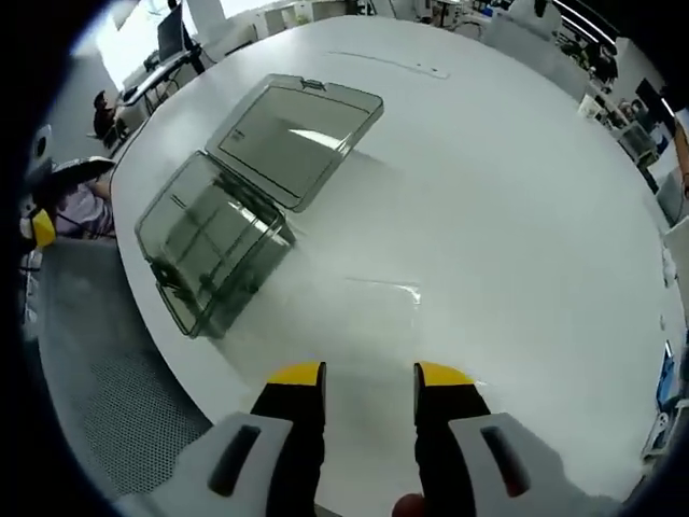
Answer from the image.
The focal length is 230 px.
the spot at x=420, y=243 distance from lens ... 7.4 inches
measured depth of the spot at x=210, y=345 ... 6.3 inches
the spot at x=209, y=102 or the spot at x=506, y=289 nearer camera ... the spot at x=506, y=289
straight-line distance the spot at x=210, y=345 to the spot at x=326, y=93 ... 9.9 inches
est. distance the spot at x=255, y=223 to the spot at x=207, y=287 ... 3.1 inches
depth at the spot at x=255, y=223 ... 7.7 inches
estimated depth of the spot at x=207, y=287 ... 7.0 inches
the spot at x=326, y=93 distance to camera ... 6.5 inches
